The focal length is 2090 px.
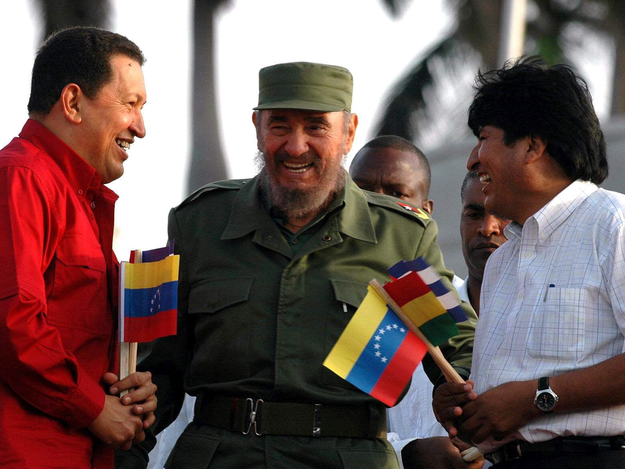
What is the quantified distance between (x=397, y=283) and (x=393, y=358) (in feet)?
0.91

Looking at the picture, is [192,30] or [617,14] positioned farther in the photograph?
[617,14]

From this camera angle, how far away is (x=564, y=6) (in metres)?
45.1

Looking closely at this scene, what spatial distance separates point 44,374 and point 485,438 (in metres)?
1.52

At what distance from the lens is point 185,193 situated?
1365 inches

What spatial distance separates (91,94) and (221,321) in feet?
3.47

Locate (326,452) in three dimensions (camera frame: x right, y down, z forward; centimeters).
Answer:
(5, 81, 777)

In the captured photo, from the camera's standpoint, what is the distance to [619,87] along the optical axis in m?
46.1

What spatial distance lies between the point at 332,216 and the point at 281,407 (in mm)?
993

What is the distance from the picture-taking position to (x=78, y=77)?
7706 millimetres

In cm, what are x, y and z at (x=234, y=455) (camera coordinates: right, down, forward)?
(-29, 83, 783)

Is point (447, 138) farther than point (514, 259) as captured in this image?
Yes

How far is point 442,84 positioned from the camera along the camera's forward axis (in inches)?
1716

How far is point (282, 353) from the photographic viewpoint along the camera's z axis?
26.2 feet

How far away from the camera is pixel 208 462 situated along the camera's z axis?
783 centimetres

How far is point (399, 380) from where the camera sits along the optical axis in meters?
7.21

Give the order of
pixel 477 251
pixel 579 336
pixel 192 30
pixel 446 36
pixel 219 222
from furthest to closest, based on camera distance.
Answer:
pixel 446 36 > pixel 192 30 > pixel 477 251 > pixel 219 222 > pixel 579 336

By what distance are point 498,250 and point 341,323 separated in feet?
2.20

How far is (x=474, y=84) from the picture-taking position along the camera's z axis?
8.26 m

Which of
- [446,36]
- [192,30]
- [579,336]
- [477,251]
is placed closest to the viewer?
[579,336]

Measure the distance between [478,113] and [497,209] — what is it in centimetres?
40

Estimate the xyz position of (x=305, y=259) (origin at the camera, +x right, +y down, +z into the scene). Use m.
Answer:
(-0.03, 0.10, 8.28)

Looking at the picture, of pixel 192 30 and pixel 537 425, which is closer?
pixel 537 425
